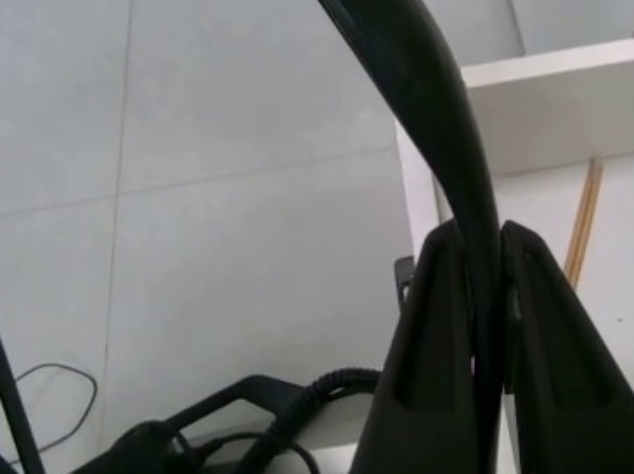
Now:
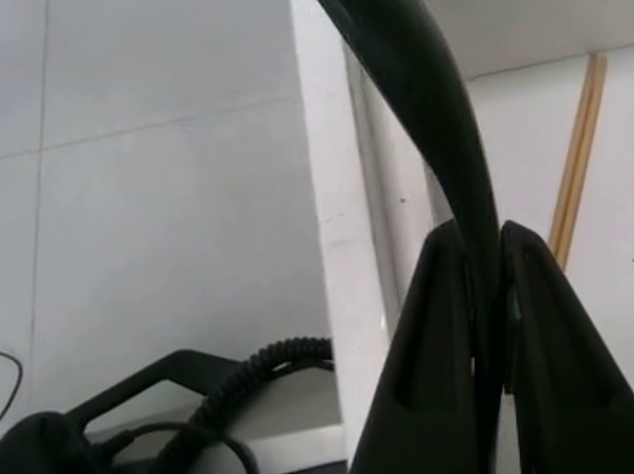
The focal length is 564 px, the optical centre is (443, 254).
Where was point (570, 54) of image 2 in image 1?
[577, 161]
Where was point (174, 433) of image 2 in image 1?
[254, 441]
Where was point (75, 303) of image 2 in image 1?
[145, 329]
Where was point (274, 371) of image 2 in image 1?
[331, 394]
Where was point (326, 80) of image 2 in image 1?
[424, 218]
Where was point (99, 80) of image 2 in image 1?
[170, 135]
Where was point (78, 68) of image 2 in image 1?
[152, 124]
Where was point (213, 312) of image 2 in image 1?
[266, 341]
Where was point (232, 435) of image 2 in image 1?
[300, 444]
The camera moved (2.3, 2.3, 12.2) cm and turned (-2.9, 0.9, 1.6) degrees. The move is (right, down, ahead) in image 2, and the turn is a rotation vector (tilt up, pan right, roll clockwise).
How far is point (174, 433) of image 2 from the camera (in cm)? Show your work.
Same point in image 1: (254, 441)
Lens distortion: small
Corrected for the turn = (254, 441) rotated by (2.9, -0.9, -1.6) degrees = (252, 416)
Parallax in x = 252 - 174 = 78 px
Pixels from centre = 252 - 443 = -191 px
Depth = (focal length * move right - pixels from centre * move ahead) / parallax = (564 * 2.3 - (-191) * 12.2) / 78 = (1297.2 - (-2330.2)) / 78 = 3627.4 / 78 = 46.5 cm
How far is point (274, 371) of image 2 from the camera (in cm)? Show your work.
Same point in image 1: (331, 394)
Lens distortion: small
Corrected for the turn = (331, 394) rotated by (2.9, -0.9, -1.6) degrees = (327, 368)
Parallax in x = 327 - 274 = 53 px
Pixels from centre = 327 - 443 = -116 px
Depth = (focal length * move right - pixels from centre * move ahead) / parallax = (564 * 2.3 - (-116) * 12.2) / 53 = (1297.2 - (-1415.2)) / 53 = 2712.4 / 53 = 51.2 cm
